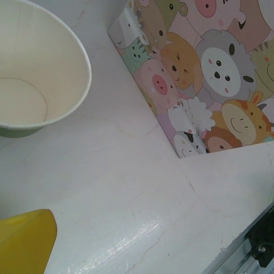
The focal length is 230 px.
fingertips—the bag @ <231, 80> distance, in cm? roughly 16.4 cm
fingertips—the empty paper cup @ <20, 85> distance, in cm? roughly 22.1 cm
